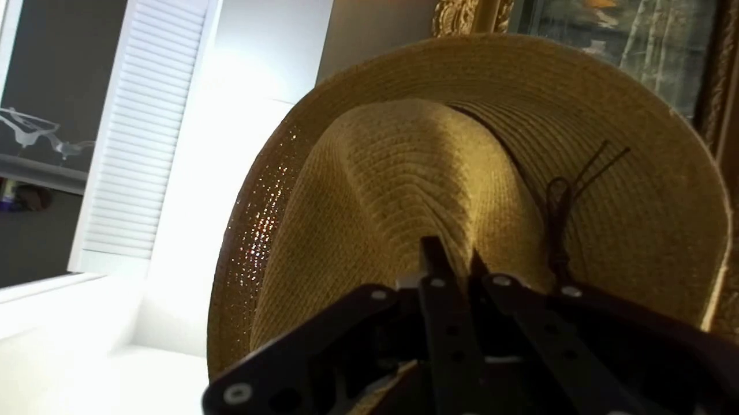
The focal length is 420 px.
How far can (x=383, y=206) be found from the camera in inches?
6.49

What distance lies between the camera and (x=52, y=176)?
67.94 inches

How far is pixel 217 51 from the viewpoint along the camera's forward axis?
2099 mm

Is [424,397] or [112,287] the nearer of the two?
[424,397]

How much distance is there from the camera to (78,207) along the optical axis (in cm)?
179.9

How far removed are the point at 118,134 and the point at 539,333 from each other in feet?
6.118

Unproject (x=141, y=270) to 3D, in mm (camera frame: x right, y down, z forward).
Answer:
(-905, 233, 1658)

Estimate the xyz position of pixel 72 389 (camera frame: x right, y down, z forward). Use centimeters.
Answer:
(-108.4, 64.9, 153.2)

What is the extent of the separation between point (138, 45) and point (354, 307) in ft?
6.294

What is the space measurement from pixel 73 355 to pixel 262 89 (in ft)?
4.601

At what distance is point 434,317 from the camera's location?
102 millimetres

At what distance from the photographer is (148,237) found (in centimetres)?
166.9

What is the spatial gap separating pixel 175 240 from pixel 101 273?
429mm

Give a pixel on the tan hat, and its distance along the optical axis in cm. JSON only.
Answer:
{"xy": [392, 161], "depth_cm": 16.7}

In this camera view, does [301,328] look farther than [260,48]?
No

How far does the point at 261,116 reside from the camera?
7.108 feet

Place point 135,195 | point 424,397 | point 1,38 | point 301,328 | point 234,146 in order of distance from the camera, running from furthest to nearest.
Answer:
point 234,146
point 135,195
point 1,38
point 301,328
point 424,397

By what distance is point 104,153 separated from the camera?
161.0cm
